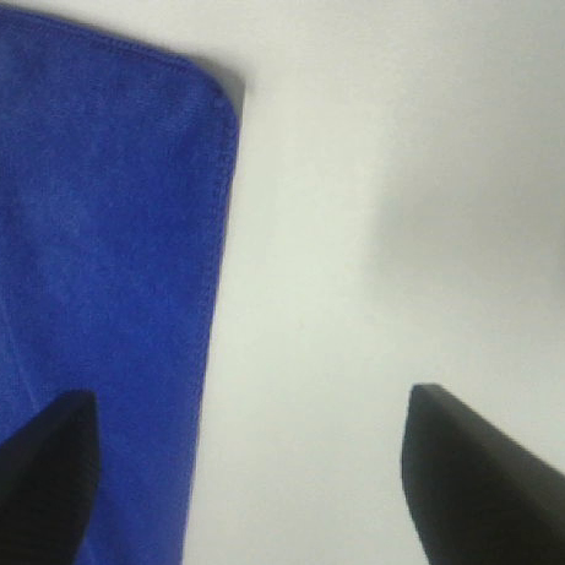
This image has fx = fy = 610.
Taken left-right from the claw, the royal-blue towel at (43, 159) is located 8 centimeters to the left.
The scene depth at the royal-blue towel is 25 centimeters.
